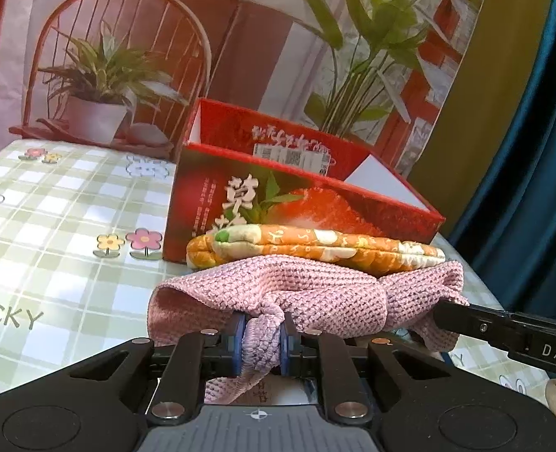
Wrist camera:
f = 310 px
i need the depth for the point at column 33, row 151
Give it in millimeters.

385 millimeters

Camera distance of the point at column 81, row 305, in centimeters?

21.9 centimeters

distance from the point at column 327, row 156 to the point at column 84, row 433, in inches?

19.9 inches

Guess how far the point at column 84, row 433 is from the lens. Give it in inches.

1.7 inches

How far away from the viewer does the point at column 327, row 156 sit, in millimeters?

507 millimeters

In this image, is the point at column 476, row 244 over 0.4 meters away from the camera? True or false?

true

